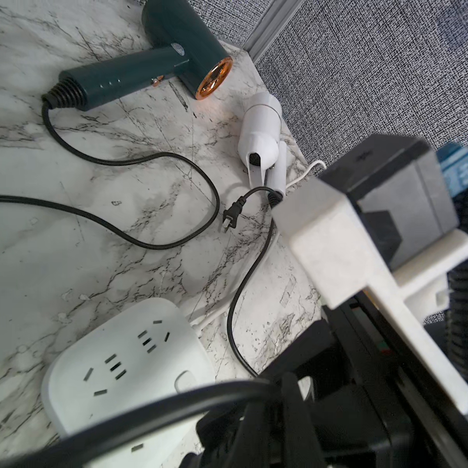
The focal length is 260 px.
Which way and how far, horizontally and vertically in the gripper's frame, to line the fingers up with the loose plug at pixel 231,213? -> 4.6cm left, 3.1cm down
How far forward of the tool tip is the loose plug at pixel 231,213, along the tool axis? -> around 23.7cm
